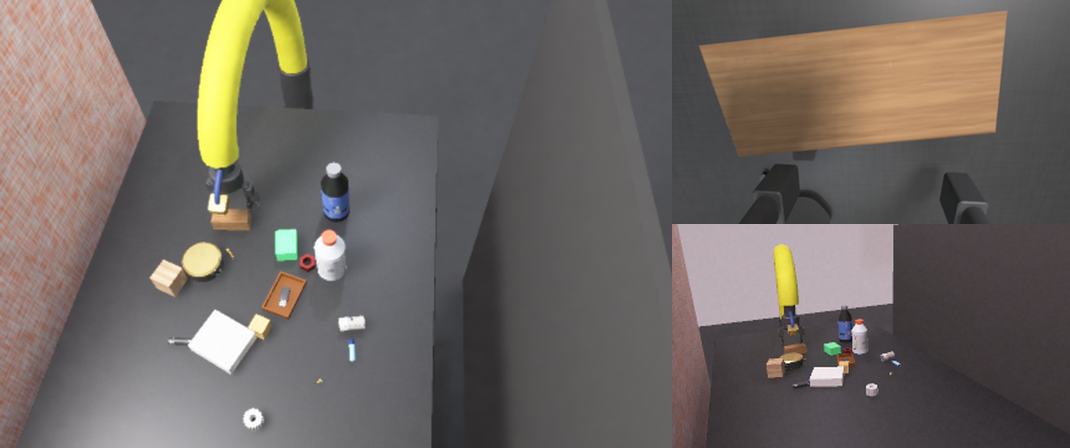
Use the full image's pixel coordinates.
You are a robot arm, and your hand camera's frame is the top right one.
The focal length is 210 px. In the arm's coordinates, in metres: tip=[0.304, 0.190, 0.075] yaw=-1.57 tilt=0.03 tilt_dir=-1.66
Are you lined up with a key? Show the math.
Key: at (807, 209)
Where the gripper would land: (870, 164)
Error right in the image ≈ -0.032 m
Error up in the image ≈ -0.027 m
Image right, in the arm's axes = (cos(yaw), sin(yaw)) = (cos(-1.57), sin(-1.57)) = (0.001, -1.000)
Image up, in the arm's axes = (-sin(yaw), cos(yaw)) = (1.000, 0.001)
Move = error right × image right + error up × image up = -0.032 × (0.001, -1.000) + (-0.027) × (1.000, 0.001) = (-0.027, 0.032) m
Goal = tip + move = (0.304, 0.190) + (-0.027, 0.032) = (0.277, 0.222) m
Length of the move = √((-0.027)² + 0.032²) = 0.042 m
Lined up (within 0.02 m)? 0.042 ≥ 0.02, so no
